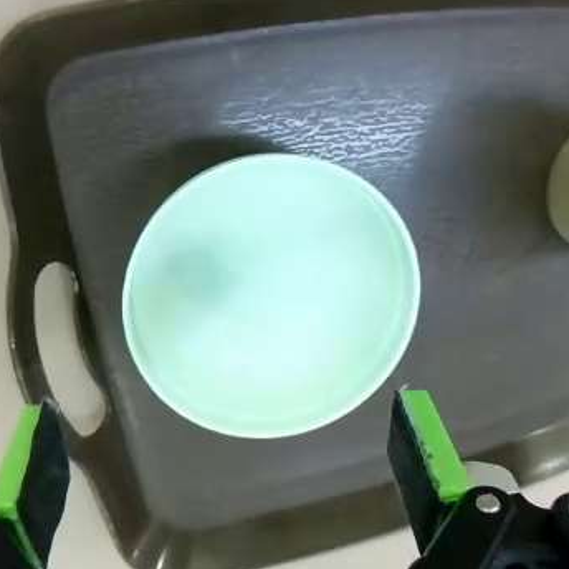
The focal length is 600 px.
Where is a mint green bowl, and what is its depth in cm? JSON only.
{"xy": [272, 288], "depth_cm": 26.3}
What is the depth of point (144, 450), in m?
0.292
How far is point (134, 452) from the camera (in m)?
0.291
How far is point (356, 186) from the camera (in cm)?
22.4
